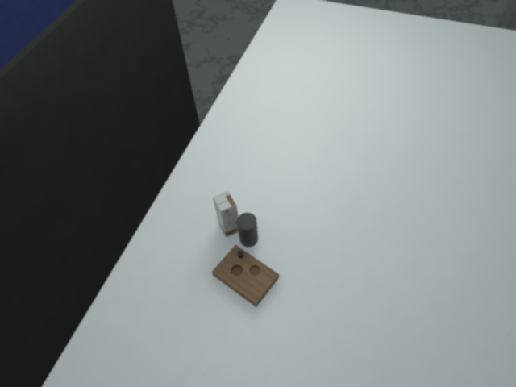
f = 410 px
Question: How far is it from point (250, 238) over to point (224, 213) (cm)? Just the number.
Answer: 6.2

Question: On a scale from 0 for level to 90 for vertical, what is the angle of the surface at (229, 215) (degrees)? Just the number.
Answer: 90

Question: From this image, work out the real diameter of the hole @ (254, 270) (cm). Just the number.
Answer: 1.8

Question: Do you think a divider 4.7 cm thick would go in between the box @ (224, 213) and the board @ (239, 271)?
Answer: no

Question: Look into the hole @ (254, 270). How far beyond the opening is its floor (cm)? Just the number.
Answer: 0.7

